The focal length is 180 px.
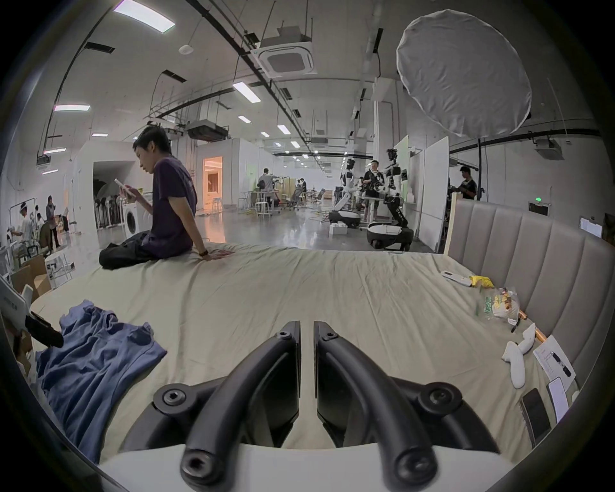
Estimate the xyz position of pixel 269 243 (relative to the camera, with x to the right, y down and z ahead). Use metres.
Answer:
(-0.629, -0.049, 2.920)

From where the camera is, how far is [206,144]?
6.137 m

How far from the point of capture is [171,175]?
26.38 inches

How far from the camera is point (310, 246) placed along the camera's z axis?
277.2 cm

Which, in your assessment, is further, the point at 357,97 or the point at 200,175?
the point at 200,175

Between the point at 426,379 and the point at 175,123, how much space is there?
8.645m

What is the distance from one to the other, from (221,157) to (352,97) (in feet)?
18.238

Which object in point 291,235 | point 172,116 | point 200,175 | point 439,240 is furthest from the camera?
point 200,175

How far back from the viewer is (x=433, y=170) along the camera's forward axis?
2343 mm

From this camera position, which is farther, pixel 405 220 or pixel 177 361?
pixel 405 220

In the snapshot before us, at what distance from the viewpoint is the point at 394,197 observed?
7.573 feet

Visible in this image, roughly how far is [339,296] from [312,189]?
6.507 metres

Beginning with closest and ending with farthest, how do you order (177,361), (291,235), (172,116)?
(177,361) < (291,235) < (172,116)

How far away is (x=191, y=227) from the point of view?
30.20 inches

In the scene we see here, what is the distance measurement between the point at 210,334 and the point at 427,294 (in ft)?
2.139

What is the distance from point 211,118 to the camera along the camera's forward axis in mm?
5378

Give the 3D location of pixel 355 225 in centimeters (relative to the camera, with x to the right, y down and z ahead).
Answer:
(104.3, -45.5, 391.1)

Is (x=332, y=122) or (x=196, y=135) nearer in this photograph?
(x=196, y=135)

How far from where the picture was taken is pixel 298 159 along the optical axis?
21.876 ft

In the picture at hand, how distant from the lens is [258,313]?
44.1cm

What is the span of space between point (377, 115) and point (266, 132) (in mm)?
4462

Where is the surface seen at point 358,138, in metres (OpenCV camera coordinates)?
(1.992, -4.214, 6.168)

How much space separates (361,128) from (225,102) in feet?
17.636
